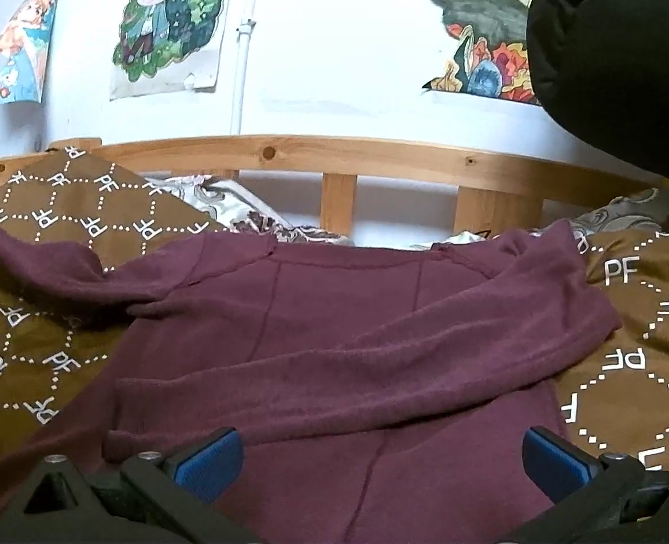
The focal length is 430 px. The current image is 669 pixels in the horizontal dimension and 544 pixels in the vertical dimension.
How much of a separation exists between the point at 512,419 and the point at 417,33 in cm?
58.0

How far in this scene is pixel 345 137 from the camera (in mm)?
587

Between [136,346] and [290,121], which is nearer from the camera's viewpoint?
[136,346]

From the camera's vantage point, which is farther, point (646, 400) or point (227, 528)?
point (646, 400)

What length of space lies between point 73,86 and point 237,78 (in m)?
0.421

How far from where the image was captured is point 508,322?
0.306m

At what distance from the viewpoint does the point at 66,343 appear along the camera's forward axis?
1.148 ft

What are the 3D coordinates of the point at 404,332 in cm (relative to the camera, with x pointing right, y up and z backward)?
(5.3, -4.6, -32.2)

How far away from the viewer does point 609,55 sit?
0.266 meters

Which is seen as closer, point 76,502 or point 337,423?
point 76,502

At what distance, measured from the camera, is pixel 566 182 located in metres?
0.516

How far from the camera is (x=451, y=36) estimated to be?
57.3 cm

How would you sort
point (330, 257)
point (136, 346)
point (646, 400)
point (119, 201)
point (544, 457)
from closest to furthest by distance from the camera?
1. point (544, 457)
2. point (646, 400)
3. point (136, 346)
4. point (330, 257)
5. point (119, 201)

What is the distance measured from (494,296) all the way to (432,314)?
53 mm

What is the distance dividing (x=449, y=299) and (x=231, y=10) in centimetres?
63.6

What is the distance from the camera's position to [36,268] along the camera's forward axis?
0.351 metres

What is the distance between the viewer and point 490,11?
0.542m

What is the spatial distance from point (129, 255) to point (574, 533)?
0.522 m

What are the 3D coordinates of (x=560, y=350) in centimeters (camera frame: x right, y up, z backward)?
(15.0, -5.0, -25.7)

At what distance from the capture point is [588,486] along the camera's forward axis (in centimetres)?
6.6

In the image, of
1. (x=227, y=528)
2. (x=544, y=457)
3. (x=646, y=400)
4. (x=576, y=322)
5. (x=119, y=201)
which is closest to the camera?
(x=227, y=528)

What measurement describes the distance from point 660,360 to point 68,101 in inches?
42.02

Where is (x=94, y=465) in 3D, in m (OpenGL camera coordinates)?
(-0.149, -0.110, -0.213)
